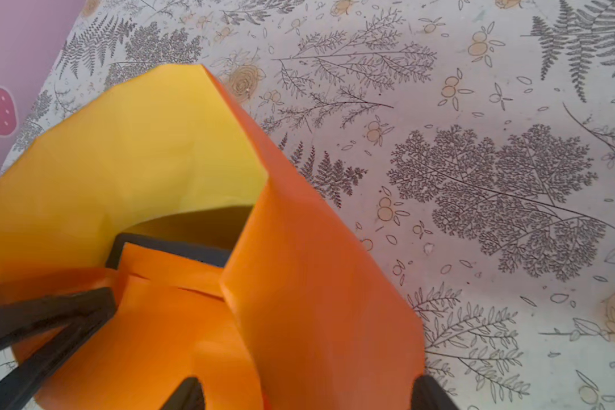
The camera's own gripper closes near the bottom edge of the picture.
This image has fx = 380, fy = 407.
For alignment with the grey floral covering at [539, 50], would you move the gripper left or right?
right
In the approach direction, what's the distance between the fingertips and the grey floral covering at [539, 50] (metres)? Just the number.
0.214
